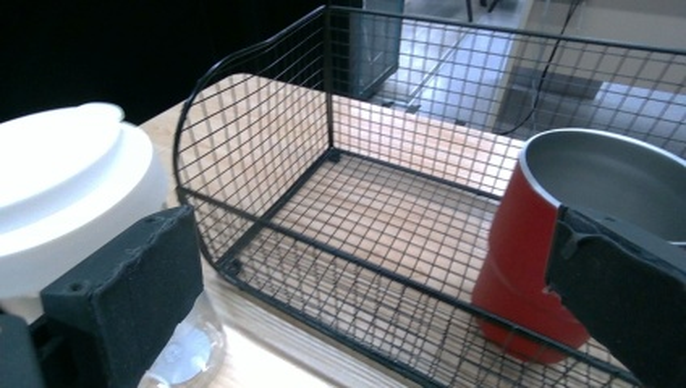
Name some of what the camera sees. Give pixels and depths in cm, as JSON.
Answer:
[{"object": "basket", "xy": [340, 210], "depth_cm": 34.7}, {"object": "cup", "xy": [534, 243], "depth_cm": 16.4}]

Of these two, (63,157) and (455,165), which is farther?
(455,165)

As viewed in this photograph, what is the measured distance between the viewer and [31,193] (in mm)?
113

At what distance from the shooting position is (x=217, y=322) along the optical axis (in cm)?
23.6

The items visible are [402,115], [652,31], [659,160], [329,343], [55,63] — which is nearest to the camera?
[659,160]

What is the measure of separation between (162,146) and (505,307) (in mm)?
417

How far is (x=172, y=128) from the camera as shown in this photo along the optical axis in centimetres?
47.3

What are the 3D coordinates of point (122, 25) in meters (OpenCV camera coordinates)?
(-0.640, -0.491, 1.014)

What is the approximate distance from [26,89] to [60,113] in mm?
986

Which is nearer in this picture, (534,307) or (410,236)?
(534,307)

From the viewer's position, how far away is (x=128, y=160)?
137mm

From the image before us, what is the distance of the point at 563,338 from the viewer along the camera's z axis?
0.629ft

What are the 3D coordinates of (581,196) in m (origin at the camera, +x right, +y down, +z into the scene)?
(0.146, 0.002, 0.213)

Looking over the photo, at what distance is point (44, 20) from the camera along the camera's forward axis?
2.779 feet

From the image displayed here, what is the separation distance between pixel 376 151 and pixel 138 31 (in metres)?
1.02

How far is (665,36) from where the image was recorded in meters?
1.18

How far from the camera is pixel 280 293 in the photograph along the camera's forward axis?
28.1 centimetres

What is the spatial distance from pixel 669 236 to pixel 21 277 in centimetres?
27.7
